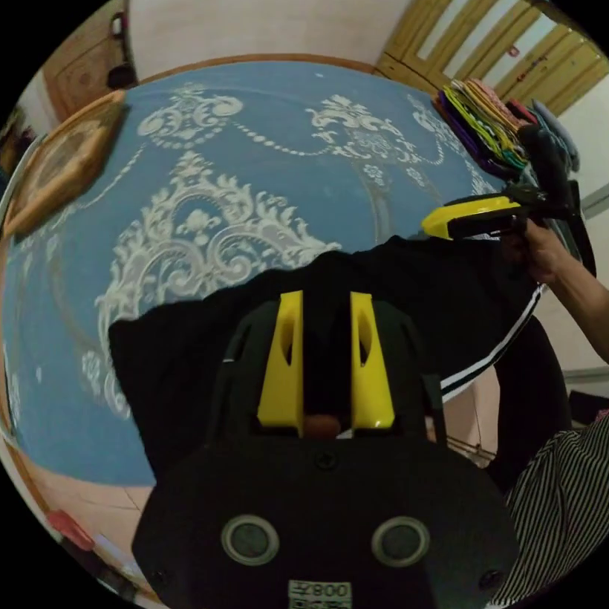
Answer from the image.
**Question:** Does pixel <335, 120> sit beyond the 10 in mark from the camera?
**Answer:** yes

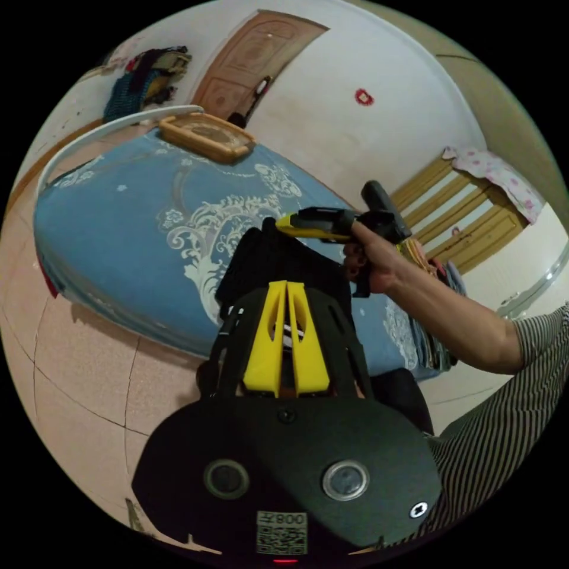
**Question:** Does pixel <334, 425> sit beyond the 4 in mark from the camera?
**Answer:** no

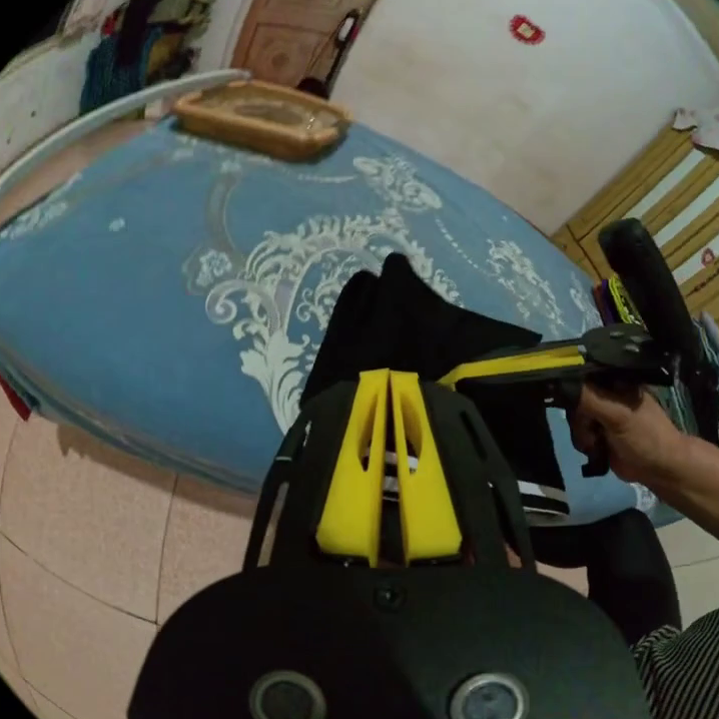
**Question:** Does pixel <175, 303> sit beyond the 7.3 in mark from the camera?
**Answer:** yes

